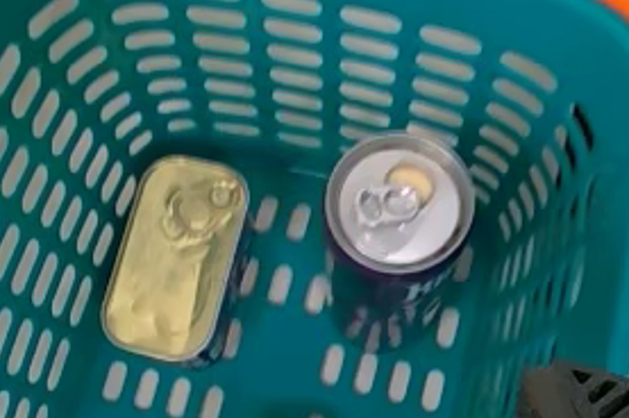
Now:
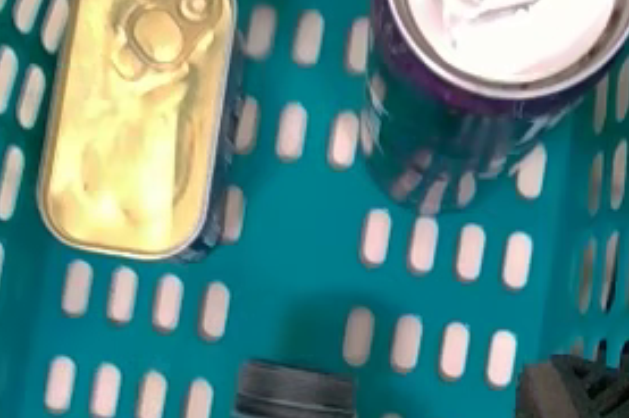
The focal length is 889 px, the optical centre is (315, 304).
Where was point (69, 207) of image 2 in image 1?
[120, 320]
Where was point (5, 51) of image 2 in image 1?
[92, 213]
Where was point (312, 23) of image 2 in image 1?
[302, 212]
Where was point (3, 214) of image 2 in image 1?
[73, 322]
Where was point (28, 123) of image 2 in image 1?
[98, 262]
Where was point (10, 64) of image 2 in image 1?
[93, 222]
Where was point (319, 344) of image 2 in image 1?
out of view
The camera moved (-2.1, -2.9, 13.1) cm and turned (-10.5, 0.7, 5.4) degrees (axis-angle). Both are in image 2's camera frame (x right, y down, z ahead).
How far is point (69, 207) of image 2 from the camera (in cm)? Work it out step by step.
Same point in image 1: (120, 320)
Lens distortion: small
With the camera's turn undone = (120, 320) rotated by (10.5, -0.7, -5.4) degrees = (101, 175)
Parallax in x = 101 - 69 = 32 px
Pixels from centre = 101 - 315 = -214 px
Depth = (focal length * move right - pixels from centre * move ahead) / parallax = (889 * (-2.1) - (-214) * 13.1) / 32 = (-1866.9 - (-2803.4)) / 32 = 936.5 / 32 = 29.3 cm
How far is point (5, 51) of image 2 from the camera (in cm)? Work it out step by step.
Same point in image 1: (92, 213)
Lens distortion: small
With the camera's turn undone = (92, 213) rotated by (10.5, -0.7, -5.4) degrees = (57, 66)
Parallax in x = 57 - 5 = 52 px
Pixels from centre = 57 - 315 = -258 px
Depth = (focal length * move right - pixels from centre * move ahead) / parallax = (889 * (-2.1) - (-258) * 13.1) / 52 = (-1866.9 - (-3379.8)) / 52 = 1512.9 / 52 = 29.1 cm
